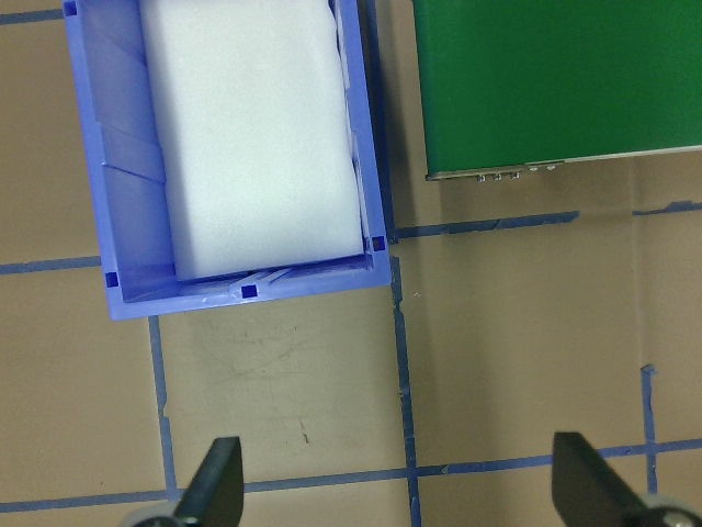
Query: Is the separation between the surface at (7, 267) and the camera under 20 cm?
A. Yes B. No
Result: B
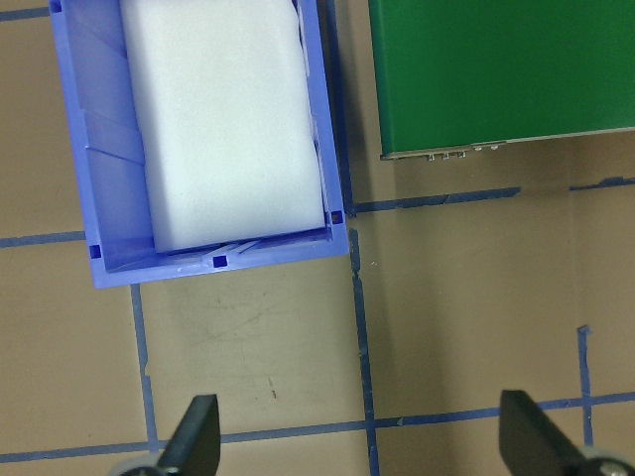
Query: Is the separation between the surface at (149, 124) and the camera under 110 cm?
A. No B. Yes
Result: B
